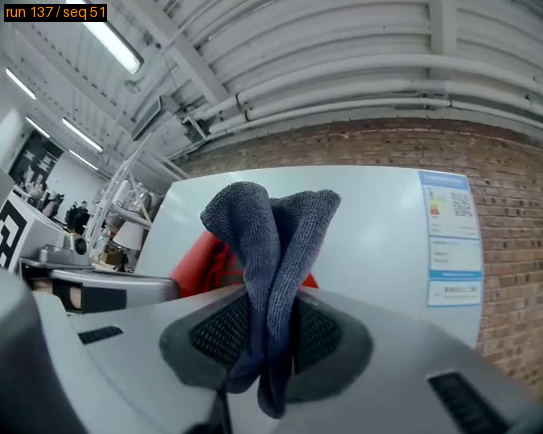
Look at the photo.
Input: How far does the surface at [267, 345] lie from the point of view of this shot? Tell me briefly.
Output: The depth is 0.083 m.
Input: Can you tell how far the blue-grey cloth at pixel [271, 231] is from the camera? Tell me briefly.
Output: I'd say 0.092 m.
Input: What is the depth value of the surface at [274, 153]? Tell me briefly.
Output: About 1.176 m.
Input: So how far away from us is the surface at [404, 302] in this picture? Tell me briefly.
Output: About 0.093 m from the camera.
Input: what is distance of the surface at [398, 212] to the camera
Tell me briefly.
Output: The camera is 0.121 m from the surface at [398, 212].
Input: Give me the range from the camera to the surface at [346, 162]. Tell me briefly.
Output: Maybe 0.859 m.
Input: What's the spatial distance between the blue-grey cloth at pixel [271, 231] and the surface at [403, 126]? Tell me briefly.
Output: Straight line: 1.282 m.
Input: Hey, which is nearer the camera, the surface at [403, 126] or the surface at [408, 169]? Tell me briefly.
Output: The closer one is the surface at [408, 169].
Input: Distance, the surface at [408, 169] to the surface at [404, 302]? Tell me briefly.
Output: 0.132 m
